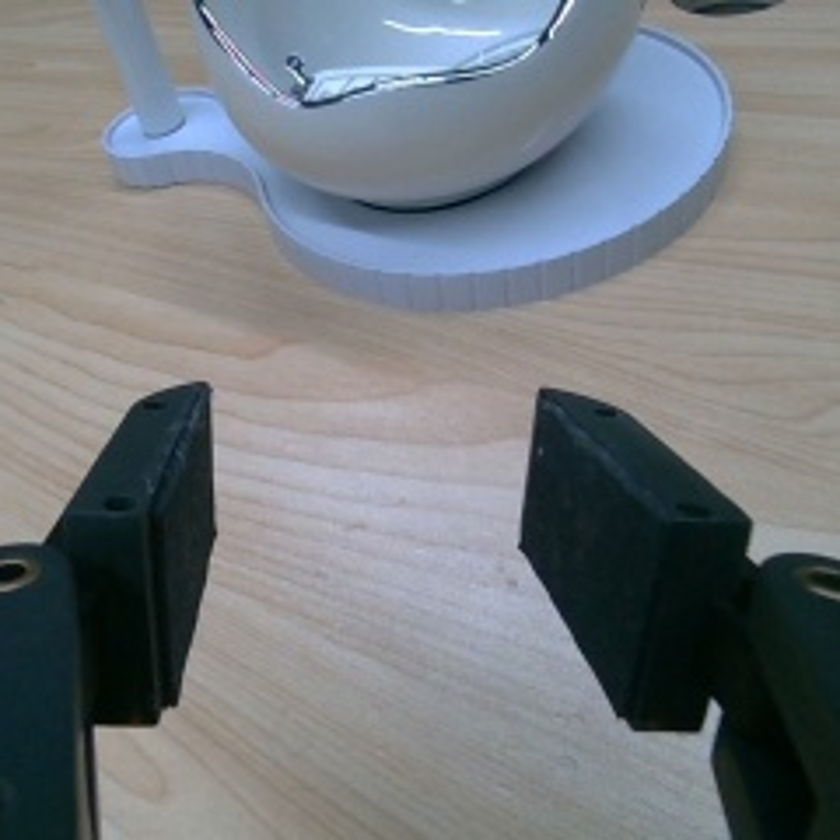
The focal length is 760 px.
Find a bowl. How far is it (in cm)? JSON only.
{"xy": [411, 106], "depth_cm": 19.9}
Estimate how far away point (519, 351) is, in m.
0.225
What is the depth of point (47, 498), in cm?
23.4
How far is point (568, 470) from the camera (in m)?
0.092
